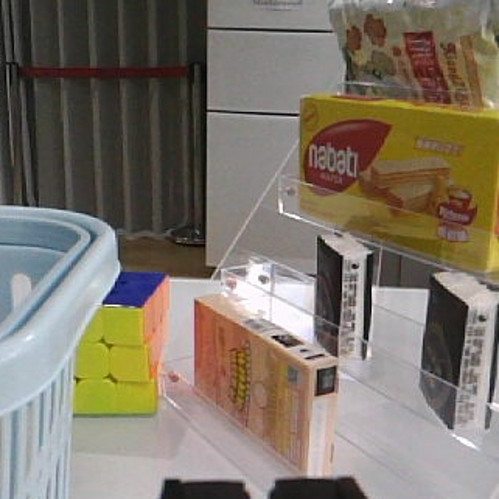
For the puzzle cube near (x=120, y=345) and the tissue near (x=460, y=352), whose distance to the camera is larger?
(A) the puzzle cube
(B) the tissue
(A)
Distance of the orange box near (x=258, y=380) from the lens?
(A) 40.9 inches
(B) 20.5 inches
(B)
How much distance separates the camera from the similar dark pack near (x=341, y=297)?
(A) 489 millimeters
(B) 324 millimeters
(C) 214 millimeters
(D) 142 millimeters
(A)
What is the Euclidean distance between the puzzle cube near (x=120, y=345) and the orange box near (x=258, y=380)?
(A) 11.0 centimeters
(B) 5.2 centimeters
(A)
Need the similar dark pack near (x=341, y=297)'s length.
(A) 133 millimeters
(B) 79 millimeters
(B)
